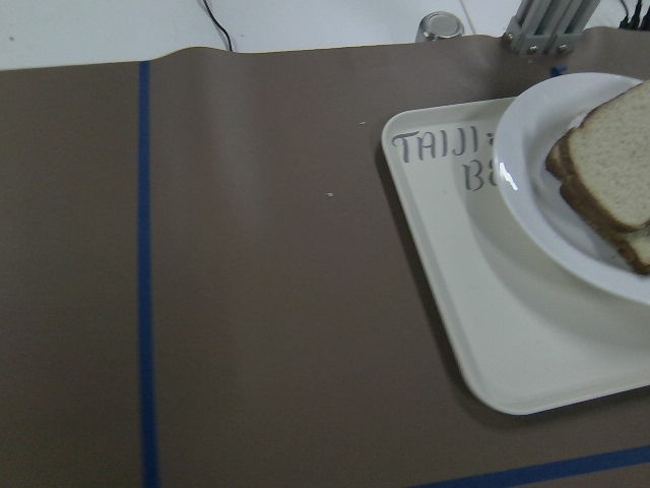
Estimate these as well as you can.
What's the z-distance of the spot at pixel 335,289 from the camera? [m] 0.351
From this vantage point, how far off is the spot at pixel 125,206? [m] 0.370
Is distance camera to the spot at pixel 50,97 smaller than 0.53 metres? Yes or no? Yes.
